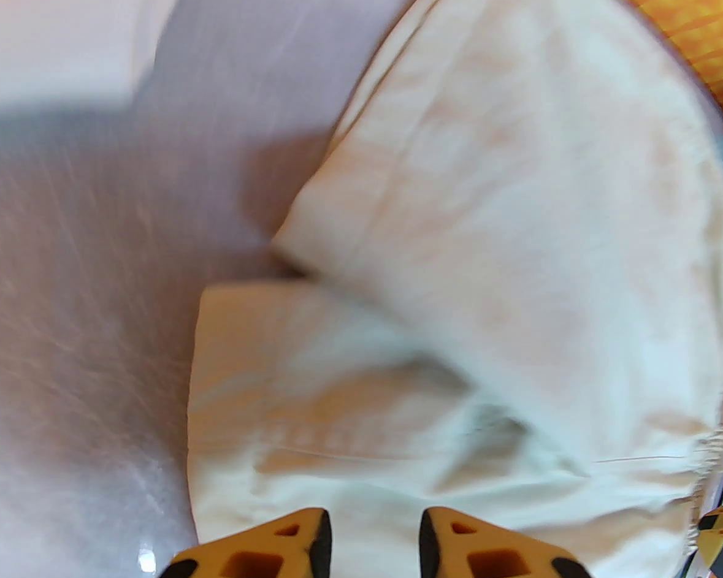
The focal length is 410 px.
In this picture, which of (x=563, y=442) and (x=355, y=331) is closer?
(x=355, y=331)

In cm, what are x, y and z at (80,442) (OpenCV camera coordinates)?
(-8.5, 4.5, 9.4)

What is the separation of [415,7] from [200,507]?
206mm

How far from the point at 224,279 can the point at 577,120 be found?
0.611 feet

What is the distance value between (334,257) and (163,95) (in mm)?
77

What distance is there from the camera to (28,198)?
8.8 centimetres

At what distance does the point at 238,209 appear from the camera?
0.116 metres

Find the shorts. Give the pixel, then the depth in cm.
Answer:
(493, 228), 14.9 cm

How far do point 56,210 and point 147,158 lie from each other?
33mm

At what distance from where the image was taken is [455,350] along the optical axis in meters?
0.136

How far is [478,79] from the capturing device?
0.501 feet

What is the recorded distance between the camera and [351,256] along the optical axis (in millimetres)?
127

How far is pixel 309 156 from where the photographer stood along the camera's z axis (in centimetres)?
12.5

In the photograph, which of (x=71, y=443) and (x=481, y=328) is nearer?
(x=71, y=443)

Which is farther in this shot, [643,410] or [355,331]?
[643,410]

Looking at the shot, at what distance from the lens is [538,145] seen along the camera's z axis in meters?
0.162

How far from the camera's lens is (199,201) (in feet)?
0.364

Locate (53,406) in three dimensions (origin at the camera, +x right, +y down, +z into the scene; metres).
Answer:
(-0.093, 0.033, 0.091)
